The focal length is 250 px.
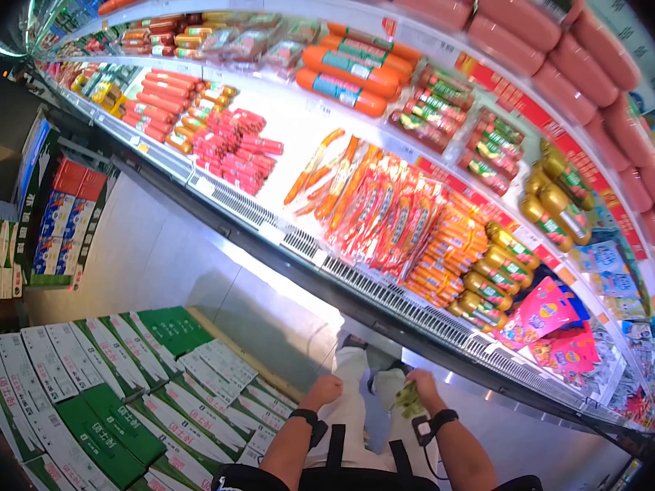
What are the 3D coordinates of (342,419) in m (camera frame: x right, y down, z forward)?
(0.038, 0.424, 0.508)

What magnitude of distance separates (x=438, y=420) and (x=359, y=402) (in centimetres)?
28.1

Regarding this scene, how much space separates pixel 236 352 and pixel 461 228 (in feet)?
3.59

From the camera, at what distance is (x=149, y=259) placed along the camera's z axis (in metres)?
1.33

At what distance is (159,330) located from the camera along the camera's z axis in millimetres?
830

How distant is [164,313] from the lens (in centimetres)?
94.2

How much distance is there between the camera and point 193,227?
4.017 feet

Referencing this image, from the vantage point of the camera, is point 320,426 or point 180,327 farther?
point 180,327

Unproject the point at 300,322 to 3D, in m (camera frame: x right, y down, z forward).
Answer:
(-0.127, 0.372, 1.169)

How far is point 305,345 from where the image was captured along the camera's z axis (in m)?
1.16

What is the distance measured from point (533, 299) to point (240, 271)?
1.25 meters

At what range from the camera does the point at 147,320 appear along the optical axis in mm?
820

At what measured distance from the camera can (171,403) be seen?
582mm

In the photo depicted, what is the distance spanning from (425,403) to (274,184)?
31.03 inches

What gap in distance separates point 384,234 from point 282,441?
1.983ft

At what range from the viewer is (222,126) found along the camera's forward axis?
740mm

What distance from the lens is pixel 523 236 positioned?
508 millimetres

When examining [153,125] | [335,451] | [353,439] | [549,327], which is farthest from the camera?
[153,125]

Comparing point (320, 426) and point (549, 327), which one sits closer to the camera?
point (320, 426)

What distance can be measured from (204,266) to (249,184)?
66.8 centimetres

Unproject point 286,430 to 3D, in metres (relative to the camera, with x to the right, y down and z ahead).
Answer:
(-0.075, 0.342, 0.370)

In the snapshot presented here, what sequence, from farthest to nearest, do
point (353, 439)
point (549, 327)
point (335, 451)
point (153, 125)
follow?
point (153, 125) > point (549, 327) > point (353, 439) > point (335, 451)
